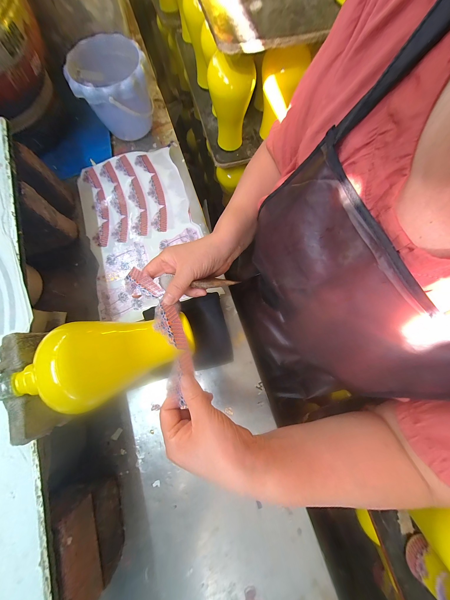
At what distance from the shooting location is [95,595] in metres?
0.241

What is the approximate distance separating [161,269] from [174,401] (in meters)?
0.177

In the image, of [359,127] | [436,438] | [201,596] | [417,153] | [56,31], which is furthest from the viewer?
[56,31]

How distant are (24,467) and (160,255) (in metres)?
0.298

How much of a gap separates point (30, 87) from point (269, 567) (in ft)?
3.010

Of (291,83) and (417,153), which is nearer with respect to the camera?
(417,153)

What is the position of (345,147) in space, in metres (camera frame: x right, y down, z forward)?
(0.106, -0.134, 0.168)

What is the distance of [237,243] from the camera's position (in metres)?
0.292

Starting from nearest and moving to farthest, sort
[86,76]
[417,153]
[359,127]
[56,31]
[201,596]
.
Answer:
[417,153] < [359,127] < [201,596] < [86,76] < [56,31]

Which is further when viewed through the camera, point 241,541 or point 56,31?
point 56,31

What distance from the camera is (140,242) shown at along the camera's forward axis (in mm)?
410

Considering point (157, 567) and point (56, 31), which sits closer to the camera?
point (157, 567)

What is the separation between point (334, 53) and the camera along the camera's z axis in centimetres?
17.0

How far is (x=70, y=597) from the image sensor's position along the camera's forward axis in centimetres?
21.6

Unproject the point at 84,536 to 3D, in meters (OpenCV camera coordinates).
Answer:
(-0.181, 0.305, 0.246)

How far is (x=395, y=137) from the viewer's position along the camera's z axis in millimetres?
144

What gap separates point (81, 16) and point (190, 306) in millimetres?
813

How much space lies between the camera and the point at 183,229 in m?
0.415

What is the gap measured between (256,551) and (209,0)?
0.992 m

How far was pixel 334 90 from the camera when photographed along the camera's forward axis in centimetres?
17.1

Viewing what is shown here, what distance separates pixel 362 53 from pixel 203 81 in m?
0.761

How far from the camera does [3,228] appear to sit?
10.79 inches

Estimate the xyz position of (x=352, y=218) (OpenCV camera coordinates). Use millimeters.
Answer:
(113, -72, 168)
